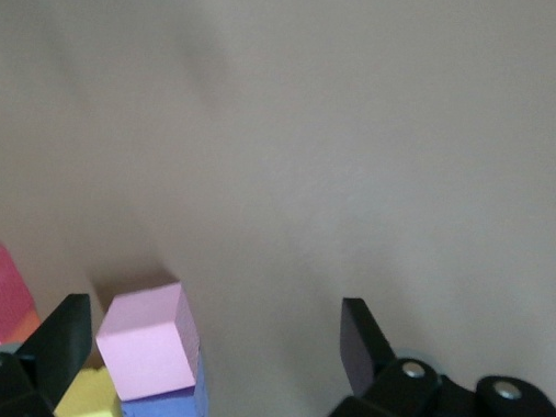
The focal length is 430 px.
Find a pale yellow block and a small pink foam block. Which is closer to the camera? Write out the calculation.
Pale yellow block: pixel (90, 397), depth ~ 36.7 cm
Small pink foam block: pixel (148, 337), depth ~ 32.1 cm
Depths: 32.1 < 36.7
Answer: small pink foam block
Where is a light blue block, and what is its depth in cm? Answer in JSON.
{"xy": [190, 401], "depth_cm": 33.3}
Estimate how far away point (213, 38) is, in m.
0.34
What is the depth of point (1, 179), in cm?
35.7
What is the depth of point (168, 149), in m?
0.36
